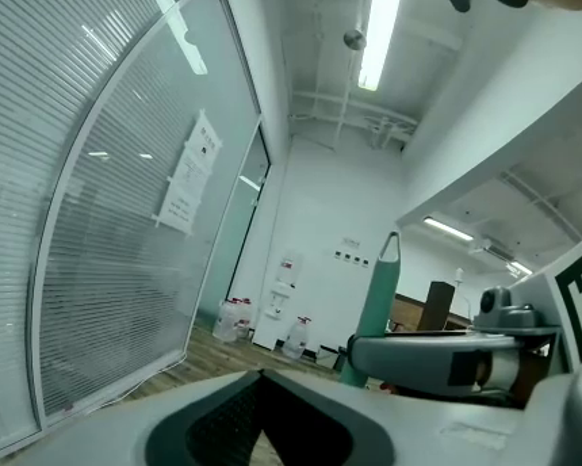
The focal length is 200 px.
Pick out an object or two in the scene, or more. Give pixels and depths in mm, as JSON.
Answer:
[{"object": "green handle", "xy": [381, 300], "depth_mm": 137}]

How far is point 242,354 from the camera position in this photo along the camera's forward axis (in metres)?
1.881

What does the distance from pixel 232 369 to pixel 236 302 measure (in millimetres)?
879

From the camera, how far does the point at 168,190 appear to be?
0.947 metres

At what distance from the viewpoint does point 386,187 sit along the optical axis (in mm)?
2973

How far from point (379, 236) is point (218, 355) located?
251.2 centimetres

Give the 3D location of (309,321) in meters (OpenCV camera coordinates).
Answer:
(0.263, 1.137, 2.503)

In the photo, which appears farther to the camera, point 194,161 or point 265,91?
point 265,91

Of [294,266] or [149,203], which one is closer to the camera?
[149,203]

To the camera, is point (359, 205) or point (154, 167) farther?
point (359, 205)

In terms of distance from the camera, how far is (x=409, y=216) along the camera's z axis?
2.548 meters

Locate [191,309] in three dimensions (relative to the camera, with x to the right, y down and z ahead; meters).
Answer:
(-0.811, 0.616, 1.463)

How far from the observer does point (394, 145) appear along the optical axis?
313.9 centimetres

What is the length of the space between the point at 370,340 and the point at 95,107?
35.49 inches

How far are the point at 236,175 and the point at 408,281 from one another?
4.913 metres

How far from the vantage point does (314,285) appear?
2673 millimetres

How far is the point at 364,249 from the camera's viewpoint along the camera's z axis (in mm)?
2778

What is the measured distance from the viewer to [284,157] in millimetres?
3108
